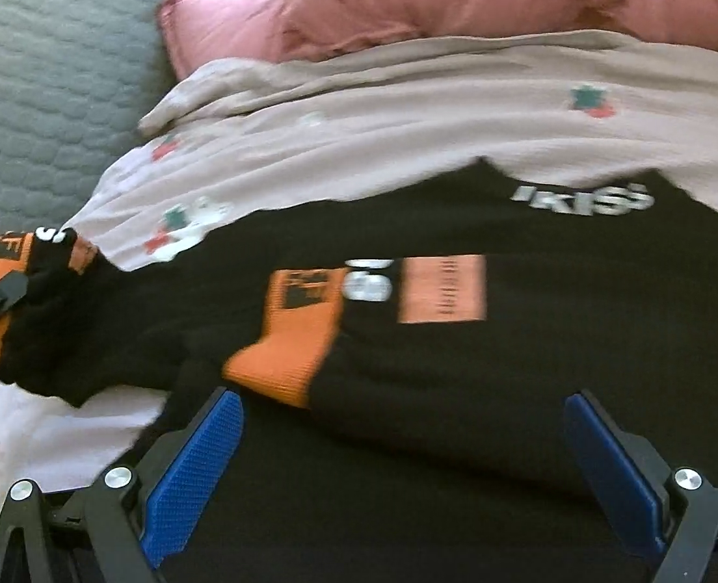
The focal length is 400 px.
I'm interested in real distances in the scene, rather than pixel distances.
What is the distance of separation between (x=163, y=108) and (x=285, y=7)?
0.926ft

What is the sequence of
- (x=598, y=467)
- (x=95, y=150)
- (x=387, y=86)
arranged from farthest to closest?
(x=95, y=150) → (x=387, y=86) → (x=598, y=467)

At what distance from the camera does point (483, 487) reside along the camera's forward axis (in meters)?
0.139

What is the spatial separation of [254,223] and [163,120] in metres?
0.439

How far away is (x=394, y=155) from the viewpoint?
12.89 inches

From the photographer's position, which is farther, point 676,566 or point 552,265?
point 552,265

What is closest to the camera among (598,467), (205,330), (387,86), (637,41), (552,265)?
(598,467)

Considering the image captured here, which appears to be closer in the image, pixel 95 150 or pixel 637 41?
pixel 637 41

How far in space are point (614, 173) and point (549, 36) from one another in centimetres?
23.6

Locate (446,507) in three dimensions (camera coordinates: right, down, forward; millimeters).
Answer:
(32, 86, 138)

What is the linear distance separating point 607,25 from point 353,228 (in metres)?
0.391

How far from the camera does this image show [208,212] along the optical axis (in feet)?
1.224

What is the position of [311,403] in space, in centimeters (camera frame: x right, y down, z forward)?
(-2.3, 5.2, 18.1)

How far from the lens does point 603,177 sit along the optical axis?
0.762ft

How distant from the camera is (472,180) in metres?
0.262

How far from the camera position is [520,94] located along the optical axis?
33.3cm

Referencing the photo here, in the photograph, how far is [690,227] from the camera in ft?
0.595

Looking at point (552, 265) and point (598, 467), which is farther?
point (552, 265)

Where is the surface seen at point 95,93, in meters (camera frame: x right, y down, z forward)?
(-0.504, -0.358, 0.554)

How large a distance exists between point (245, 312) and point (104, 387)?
12.9 centimetres

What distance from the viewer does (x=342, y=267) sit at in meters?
0.246

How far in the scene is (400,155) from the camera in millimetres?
326

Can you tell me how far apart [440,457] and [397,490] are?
23mm
